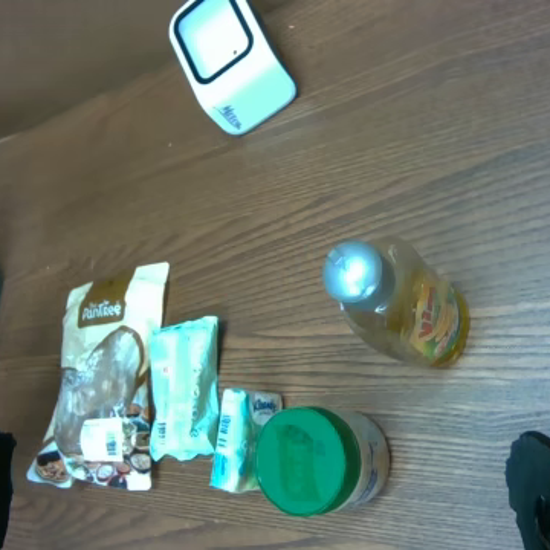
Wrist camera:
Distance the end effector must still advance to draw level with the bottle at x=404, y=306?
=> 15.5 centimeters forward.
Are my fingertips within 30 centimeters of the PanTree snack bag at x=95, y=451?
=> no
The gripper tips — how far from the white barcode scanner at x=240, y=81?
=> Estimated at 44.1 centimeters.
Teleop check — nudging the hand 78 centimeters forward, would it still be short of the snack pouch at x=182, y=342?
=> no
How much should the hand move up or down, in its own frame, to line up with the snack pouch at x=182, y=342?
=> For the arm to point straight at the snack pouch at x=182, y=342, its up/down shift in the end effector's frame is 17.9 centimeters down.
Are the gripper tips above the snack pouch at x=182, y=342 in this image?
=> No.
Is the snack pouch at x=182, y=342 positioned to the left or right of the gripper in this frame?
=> Going by the photo, left.
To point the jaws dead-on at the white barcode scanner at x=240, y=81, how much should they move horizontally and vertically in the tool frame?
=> The gripper should go 3.4 centimeters left and 4.0 centimeters up.
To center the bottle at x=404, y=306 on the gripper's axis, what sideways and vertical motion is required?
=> The in-plane displacement from the gripper axis to the bottle at x=404, y=306 amounts to 6.7 centimeters right and 5.2 centimeters down.
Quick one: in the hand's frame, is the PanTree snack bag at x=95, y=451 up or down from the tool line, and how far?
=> In the end effector's frame, the vertical correction needed to align with the PanTree snack bag at x=95, y=451 is 28.4 centimeters down.
